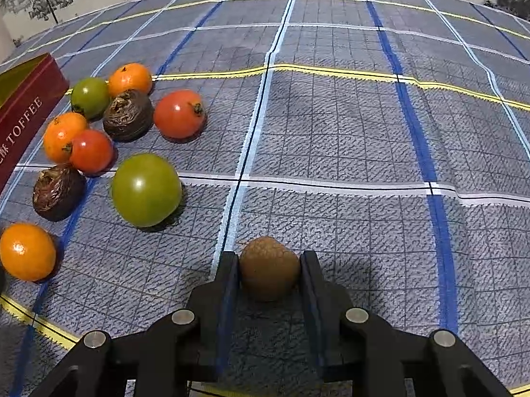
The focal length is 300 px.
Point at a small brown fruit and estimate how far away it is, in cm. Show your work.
Location: (270, 267)
Opposite edges: (239, 269), (299, 269)
Span in pixels = 299 - 239 = 60 px
True span ~ 2.3 cm
Distance = focal length * true span / span in pixels = 300 * 2.3 / 60 = 11.5 cm
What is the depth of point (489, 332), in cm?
9.1
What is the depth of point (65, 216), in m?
0.154
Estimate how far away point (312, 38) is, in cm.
25.4
